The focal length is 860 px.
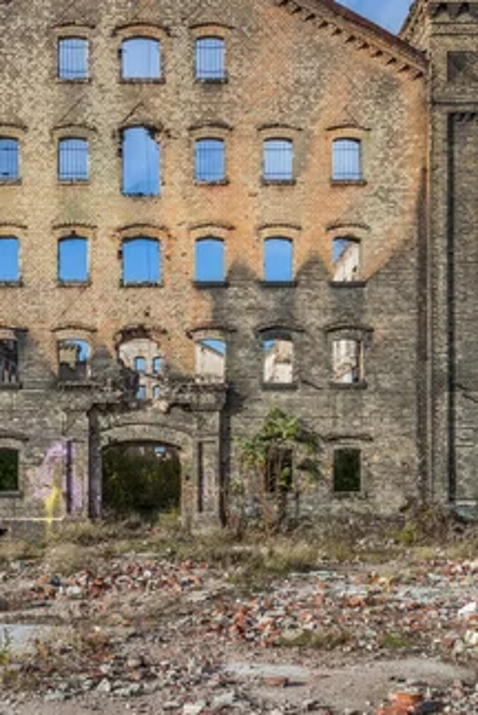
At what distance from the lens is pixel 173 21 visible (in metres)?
22.7

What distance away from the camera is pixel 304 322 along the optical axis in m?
22.0

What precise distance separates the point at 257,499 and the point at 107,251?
23.9 feet

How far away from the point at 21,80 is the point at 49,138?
1.67m

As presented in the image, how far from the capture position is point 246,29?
2289 centimetres

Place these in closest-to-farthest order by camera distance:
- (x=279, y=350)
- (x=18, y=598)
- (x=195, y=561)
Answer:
(x=18, y=598), (x=195, y=561), (x=279, y=350)

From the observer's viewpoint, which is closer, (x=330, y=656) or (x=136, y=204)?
(x=330, y=656)

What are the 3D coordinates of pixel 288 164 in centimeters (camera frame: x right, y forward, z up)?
(122, 2257, 483)

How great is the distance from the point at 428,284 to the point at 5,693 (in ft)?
55.7

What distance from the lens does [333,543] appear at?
63.4 ft

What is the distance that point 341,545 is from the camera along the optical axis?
1849cm

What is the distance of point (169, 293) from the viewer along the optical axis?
2182 centimetres

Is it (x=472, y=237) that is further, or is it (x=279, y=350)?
(x=279, y=350)

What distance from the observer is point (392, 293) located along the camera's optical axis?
72.8 ft

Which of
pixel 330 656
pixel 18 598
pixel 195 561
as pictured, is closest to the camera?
pixel 330 656

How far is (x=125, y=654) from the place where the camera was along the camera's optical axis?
883cm

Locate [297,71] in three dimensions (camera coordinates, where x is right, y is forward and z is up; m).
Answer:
(1.43, 22.87, 7.19)

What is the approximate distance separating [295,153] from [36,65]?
697cm

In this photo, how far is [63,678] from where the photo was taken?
778cm

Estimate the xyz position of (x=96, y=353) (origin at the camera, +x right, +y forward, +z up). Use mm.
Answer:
(-3604, 21532, 106)

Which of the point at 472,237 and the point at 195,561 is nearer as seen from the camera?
the point at 195,561

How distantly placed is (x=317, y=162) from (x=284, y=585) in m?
12.5

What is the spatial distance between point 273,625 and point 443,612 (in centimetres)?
245
